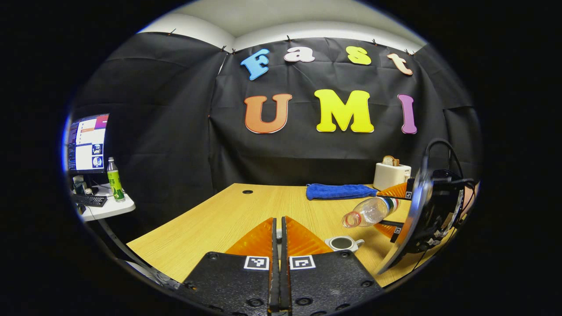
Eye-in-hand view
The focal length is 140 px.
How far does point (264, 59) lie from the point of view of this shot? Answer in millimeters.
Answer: The z-distance from the camera to point (264, 59) is 804 mm.
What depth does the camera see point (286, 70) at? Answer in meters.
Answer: The depth of point (286, 70) is 0.784 m.
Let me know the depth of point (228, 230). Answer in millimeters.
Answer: Measured from the camera, point (228, 230) is 322 mm away.
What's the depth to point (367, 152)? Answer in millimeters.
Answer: In this image, the depth of point (367, 152) is roughly 677 mm.
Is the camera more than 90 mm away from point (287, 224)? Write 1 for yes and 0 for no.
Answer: 1
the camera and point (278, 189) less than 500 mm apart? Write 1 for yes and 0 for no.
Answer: 0
